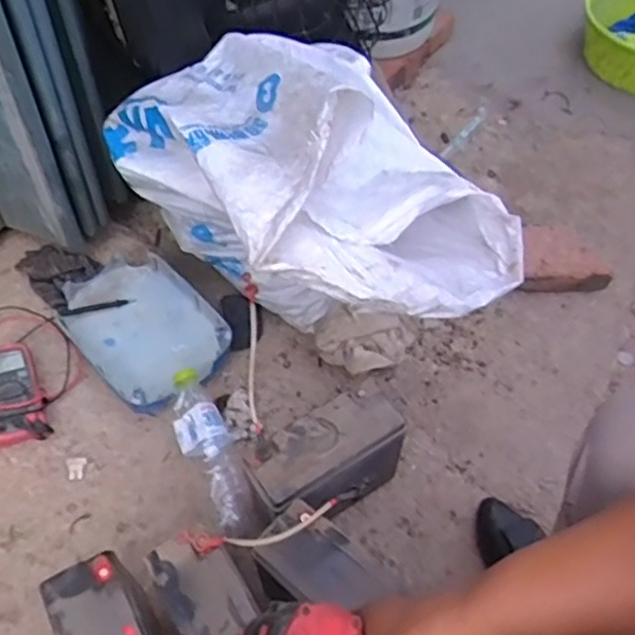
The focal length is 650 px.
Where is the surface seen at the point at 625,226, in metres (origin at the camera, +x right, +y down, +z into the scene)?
(0.549, -0.162, 1.159)

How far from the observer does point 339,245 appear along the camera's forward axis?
0.648 m

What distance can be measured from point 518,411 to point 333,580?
16.78 inches

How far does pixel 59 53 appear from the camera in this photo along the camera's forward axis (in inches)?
32.91

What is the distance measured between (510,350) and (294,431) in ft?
1.408

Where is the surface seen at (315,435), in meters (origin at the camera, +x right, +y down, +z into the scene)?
(-0.002, 0.130, 0.719)

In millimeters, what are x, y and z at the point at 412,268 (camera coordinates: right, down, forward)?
(97, -50, 662)

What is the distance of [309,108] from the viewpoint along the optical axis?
0.640m

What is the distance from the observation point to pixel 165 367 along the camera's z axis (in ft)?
3.128

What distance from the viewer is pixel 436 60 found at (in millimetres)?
1408

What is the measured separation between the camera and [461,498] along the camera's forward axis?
85.3 centimetres

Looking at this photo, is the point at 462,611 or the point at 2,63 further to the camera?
the point at 2,63

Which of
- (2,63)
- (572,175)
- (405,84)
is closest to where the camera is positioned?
(2,63)

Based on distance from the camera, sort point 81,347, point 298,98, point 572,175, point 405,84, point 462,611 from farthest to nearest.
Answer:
point 405,84
point 572,175
point 81,347
point 298,98
point 462,611

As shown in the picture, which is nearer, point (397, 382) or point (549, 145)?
point (397, 382)

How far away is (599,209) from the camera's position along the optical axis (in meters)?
1.182

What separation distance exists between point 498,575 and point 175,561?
36.3 cm

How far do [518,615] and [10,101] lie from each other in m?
0.793

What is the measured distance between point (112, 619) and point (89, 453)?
305 mm

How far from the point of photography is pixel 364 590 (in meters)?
0.630

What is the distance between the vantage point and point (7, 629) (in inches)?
29.84

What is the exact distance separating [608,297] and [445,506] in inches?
18.69
